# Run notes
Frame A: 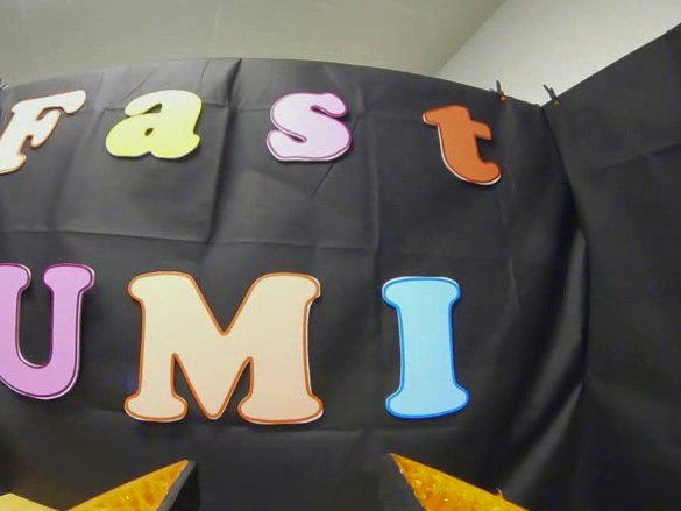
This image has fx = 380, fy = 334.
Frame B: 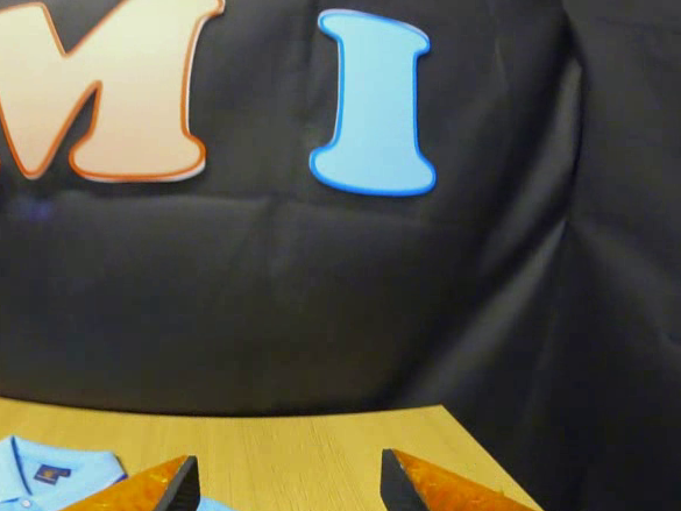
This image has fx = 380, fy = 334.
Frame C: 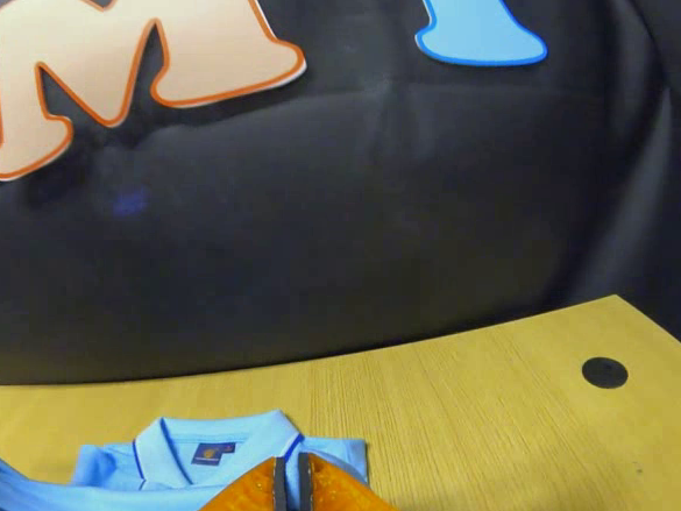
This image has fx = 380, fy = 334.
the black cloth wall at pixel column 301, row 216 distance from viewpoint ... 36 cm.
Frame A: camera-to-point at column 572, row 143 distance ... 101 cm.
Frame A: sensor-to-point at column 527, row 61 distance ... 133 cm.
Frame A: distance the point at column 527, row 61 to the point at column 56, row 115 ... 179 cm.
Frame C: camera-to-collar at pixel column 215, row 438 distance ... 30 cm.
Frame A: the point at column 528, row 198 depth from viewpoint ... 91 cm.
